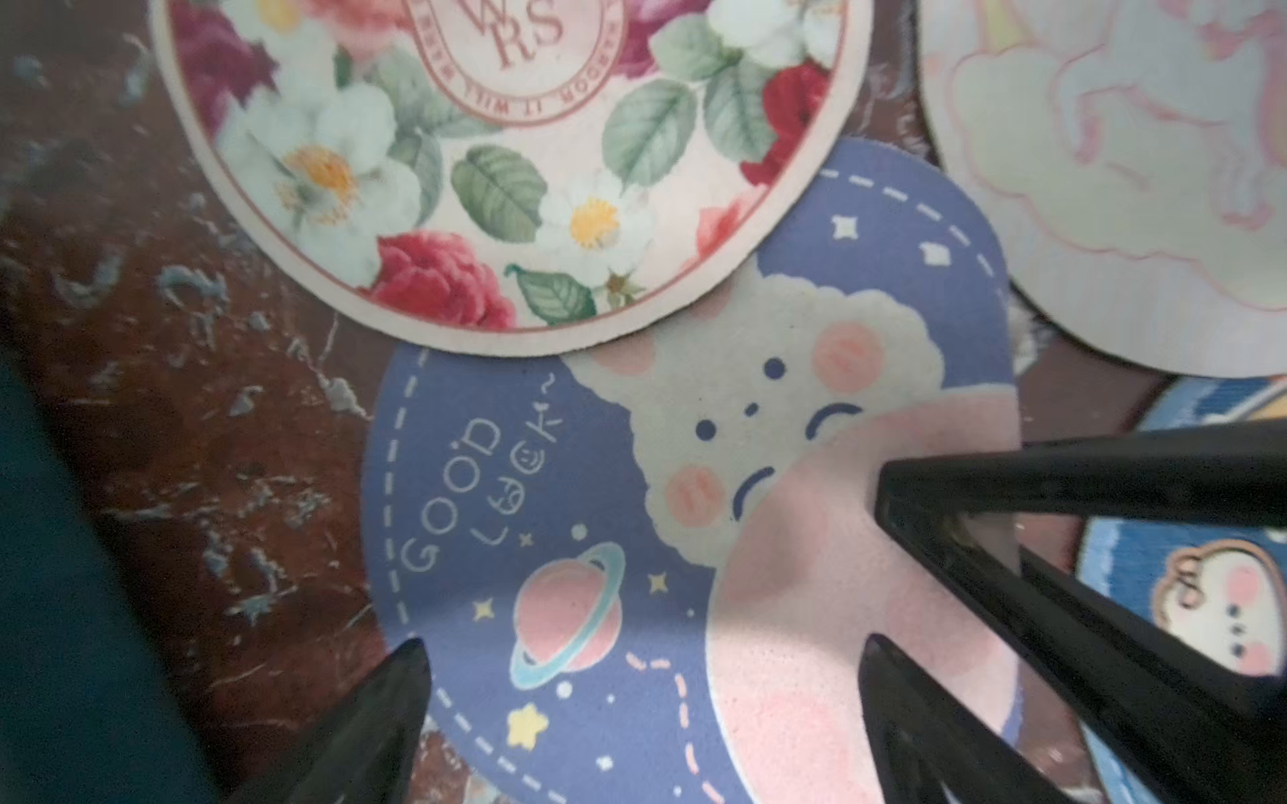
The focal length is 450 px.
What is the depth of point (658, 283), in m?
0.119
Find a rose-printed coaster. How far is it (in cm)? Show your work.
Pixel: (501, 175)
Opposite edges: (208, 177), (810, 177)
Apparent size = 810 − 208 = 602 px
Actual size ≈ 15.2 cm
Depth = focal length × actual size / apparent size = 450 × 15.2 / 602 = 11.4 cm
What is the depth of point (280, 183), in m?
0.113
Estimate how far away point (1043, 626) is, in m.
0.080
